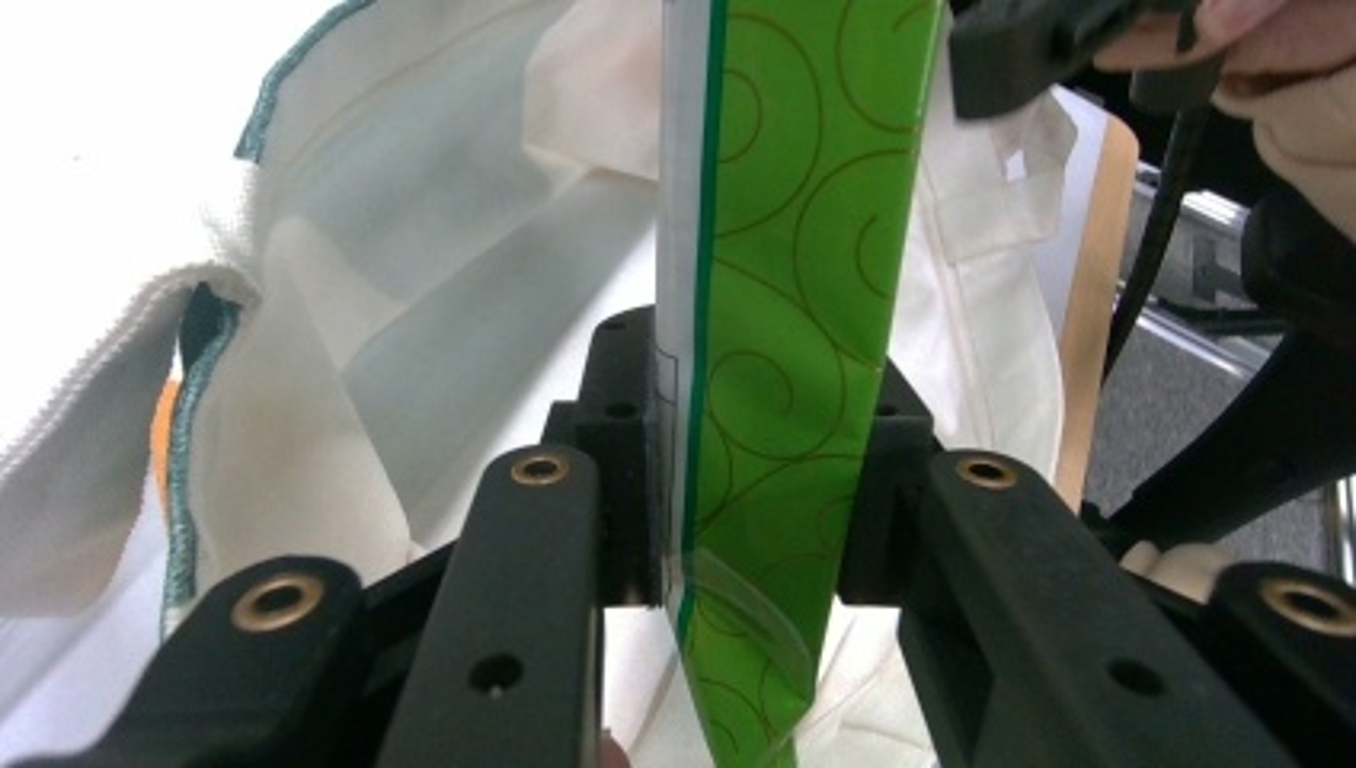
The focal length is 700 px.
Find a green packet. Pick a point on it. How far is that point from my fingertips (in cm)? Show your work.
Where the fingertips would meet: at (708, 354), depth ~ 10.8 cm
Green packet: at (794, 72), depth ~ 6.2 cm
Forward = object depth - fingertip depth = 6.2 - 10.8 = -4.6 cm
Right of the fingertips ~ 0.6 cm
Down from the fingertips ~ -2.3 cm
Total distance = sqrt(forward**2 + right**2 + down**2) = sqrt((-4.6)**2 + 0.6**2 + (-2.3)**2) = 5.2 cm
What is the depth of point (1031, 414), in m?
0.210
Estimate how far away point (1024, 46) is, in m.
0.136
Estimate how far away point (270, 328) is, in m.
0.158
